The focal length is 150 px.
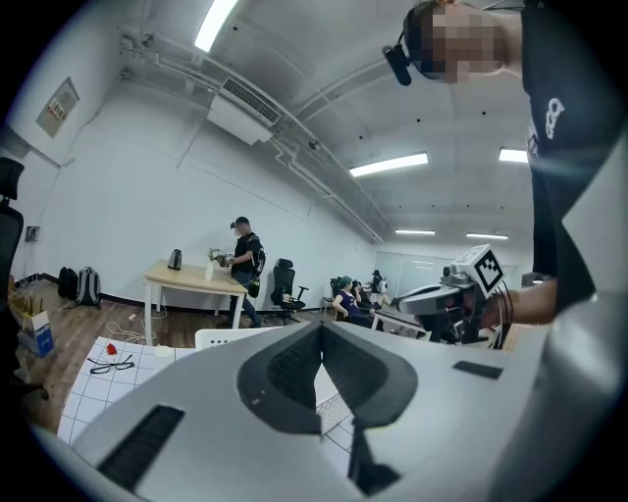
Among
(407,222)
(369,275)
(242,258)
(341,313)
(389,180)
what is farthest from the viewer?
(369,275)

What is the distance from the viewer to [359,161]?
2921 millimetres

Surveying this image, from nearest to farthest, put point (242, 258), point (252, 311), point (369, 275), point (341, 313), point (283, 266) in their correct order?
point (242, 258) < point (252, 311) < point (341, 313) < point (283, 266) < point (369, 275)

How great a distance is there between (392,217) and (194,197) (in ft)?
17.874

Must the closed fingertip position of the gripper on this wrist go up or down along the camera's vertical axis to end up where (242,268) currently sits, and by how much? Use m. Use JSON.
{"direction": "down", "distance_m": 0.195}

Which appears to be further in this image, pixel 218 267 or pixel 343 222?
pixel 343 222

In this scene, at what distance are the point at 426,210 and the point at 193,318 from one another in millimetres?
6063

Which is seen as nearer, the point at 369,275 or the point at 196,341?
the point at 196,341

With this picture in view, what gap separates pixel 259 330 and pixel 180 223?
2.246 m

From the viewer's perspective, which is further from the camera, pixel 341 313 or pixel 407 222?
pixel 407 222

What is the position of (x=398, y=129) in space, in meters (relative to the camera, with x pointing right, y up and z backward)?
(1.365, 2.001, -1.885)

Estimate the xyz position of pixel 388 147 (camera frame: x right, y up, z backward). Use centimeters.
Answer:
(135.0, 194.3, -233.4)

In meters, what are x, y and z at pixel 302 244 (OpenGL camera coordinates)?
(-0.311, 0.113, -3.262)

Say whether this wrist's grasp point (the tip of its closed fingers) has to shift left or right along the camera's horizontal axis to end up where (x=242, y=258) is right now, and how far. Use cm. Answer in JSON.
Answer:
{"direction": "left", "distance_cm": 92.2}

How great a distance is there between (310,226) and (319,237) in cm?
38.5

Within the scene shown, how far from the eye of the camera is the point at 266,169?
98.71 inches

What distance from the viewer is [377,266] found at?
5.509 meters

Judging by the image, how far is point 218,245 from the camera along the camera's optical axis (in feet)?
6.744

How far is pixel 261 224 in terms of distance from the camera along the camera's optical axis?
255.2 centimetres

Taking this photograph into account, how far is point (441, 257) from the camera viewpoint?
4097mm

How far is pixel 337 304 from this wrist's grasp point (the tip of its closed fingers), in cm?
230.4

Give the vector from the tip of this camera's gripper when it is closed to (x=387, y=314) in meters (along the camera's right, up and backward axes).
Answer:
(0.969, -0.847, -1.753)

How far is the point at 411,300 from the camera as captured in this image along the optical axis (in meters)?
0.216

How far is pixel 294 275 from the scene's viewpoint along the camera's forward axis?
9.805ft

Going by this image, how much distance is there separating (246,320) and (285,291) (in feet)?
2.805

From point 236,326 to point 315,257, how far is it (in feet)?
7.840

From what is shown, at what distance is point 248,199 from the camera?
2.346m
